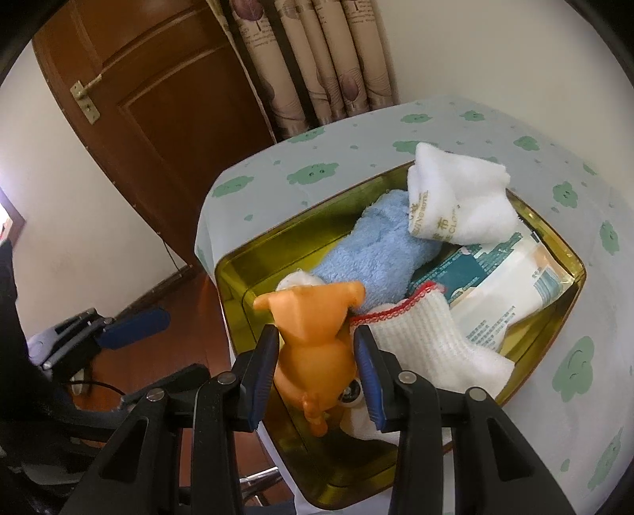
<question>Quick one: point x=393, y=110 nearer the lens than point x=443, y=178? Yes or no?</question>
<answer>no</answer>
<question>how far is point x=418, y=345 from point x=151, y=143 in real life
No need to be exact. Reply in plain English.</question>
<answer>Straight line: 92 centimeters.</answer>
<question>Can you see whether point x=351, y=144 or point x=151, y=143 is farther from the camera? Reply in plain English.</question>
<answer>Looks like point x=151, y=143.</answer>
<question>I want to know how far point x=412, y=355 is from the camera. No need to be exact. Reply in plain English.</question>
<answer>The depth is 11 centimeters.</answer>
<question>how far away is point x=352, y=148 from point x=412, y=355
No need to be exact. Reply in plain English.</question>
<answer>roughly 29 centimeters</answer>
<question>Estimate the camera's range to point x=352, y=148. No need to be exact. Reply in plain English.</question>
<answer>Roughly 32 centimeters from the viewpoint.</answer>
